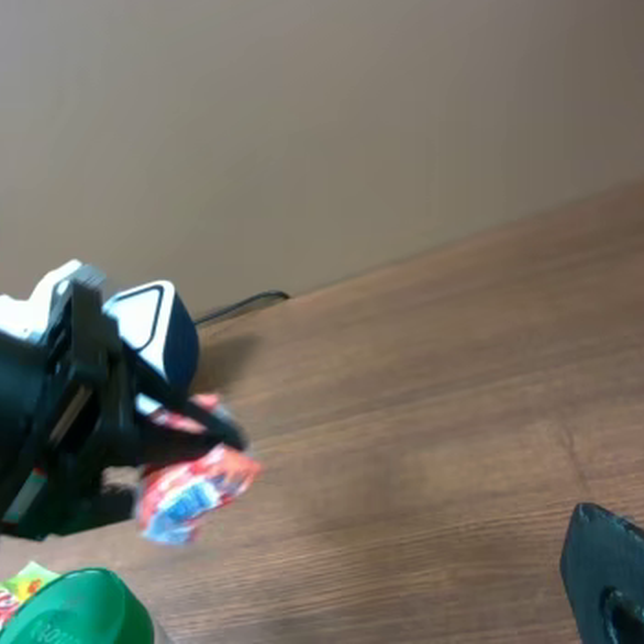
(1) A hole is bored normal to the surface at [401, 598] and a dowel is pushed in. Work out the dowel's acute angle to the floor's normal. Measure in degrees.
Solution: ~0 degrees
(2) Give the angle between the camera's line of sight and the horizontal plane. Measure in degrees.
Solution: ~26 degrees
